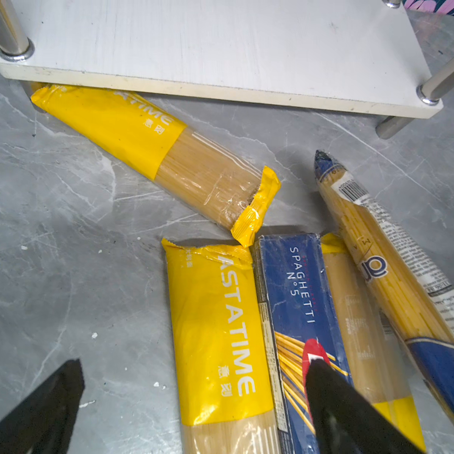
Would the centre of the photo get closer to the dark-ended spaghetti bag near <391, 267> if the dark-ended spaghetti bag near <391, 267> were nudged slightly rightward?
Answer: No.
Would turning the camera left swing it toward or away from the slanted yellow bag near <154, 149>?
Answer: Toward.
